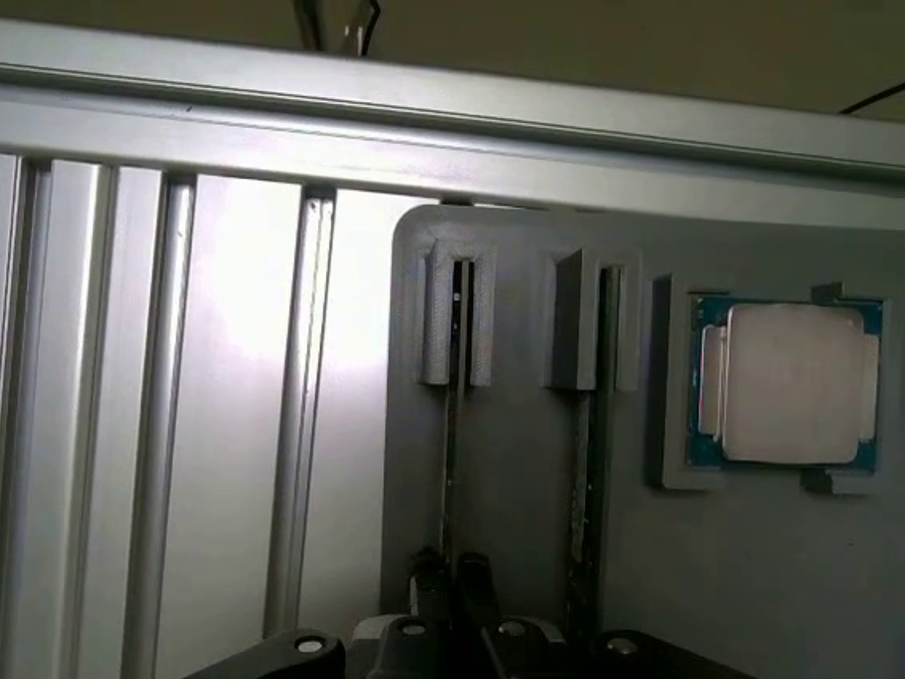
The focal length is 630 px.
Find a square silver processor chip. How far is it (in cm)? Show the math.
Position in the image: (789, 371)
Opposite edges: (701, 379), (877, 388)
Size in pixels = sqrt((877 - 701)**2 + (388 - 379)**2) = 176 px
Real size ~ 4.8 cm
Depth = focal length * real size / size in pixels = 630 * 4.8 / 176 = 17.2 cm
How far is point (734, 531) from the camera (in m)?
0.176
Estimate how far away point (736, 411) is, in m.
0.162
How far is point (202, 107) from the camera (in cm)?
18.0
